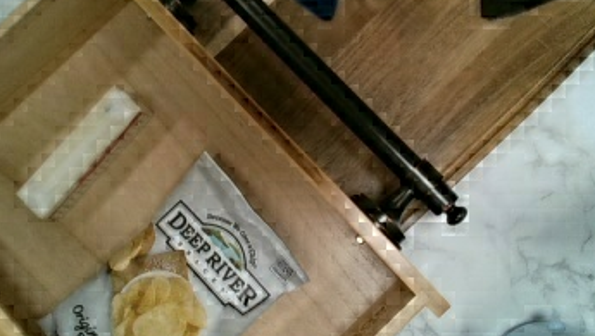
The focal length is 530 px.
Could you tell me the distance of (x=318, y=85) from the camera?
387 mm

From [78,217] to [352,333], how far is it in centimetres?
24.1

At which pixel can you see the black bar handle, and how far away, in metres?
(323, 90), 0.386 metres

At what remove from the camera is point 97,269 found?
442mm

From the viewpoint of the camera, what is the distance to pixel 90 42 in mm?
452

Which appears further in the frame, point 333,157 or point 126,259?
point 333,157

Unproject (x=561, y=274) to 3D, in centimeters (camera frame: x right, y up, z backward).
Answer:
(21.9, -8.9, -44.4)

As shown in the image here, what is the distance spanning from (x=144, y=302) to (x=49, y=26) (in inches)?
8.73

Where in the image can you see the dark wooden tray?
(464, 57)

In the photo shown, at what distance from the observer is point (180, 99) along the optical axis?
1.468ft

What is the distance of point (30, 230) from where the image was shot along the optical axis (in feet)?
1.467

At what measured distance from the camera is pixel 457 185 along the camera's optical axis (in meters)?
0.454

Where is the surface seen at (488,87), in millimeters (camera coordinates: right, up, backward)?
(160, 68, -442)

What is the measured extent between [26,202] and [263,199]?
0.182 metres

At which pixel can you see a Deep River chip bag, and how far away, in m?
(190, 278), 0.401 m

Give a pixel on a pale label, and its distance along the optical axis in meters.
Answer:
(78, 154), 0.415 meters

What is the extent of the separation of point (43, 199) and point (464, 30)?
36.7 centimetres

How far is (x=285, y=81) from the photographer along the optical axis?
17.97 inches

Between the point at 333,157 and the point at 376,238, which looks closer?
the point at 376,238

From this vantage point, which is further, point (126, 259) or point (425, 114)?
point (425, 114)

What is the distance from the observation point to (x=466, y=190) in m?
0.453

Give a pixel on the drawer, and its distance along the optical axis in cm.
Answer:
[26,42], 40.5 cm
